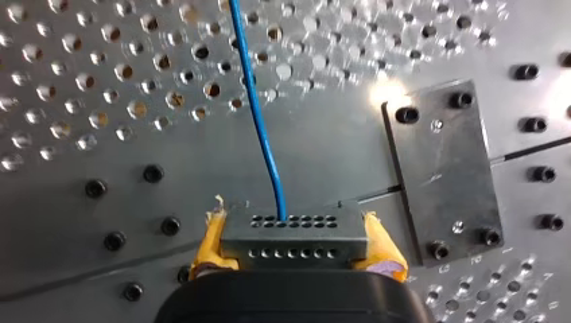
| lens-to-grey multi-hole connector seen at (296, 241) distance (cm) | 11.1 |
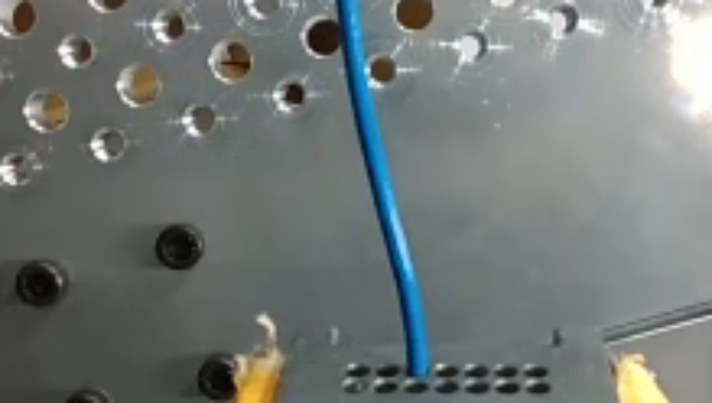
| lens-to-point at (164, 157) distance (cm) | 21.4 |
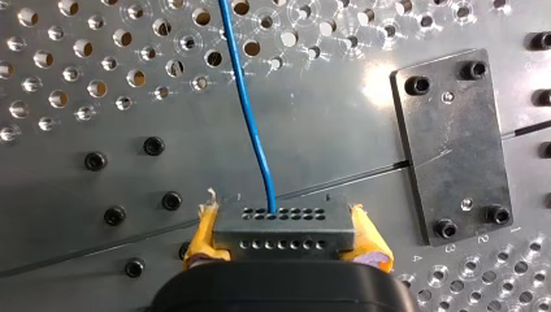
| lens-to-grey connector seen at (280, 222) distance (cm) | 11.5 |
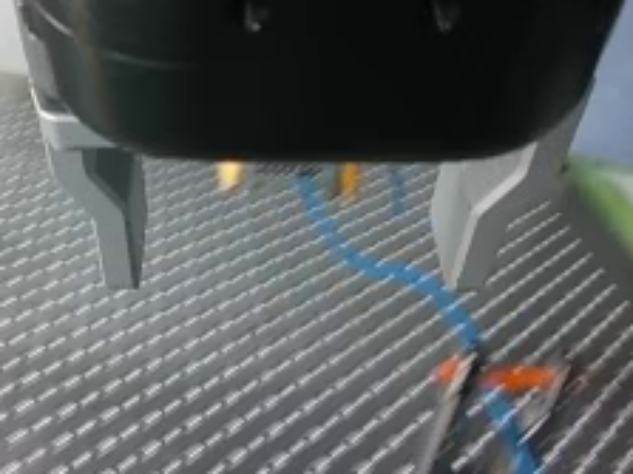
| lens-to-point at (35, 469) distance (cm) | 36.2 |
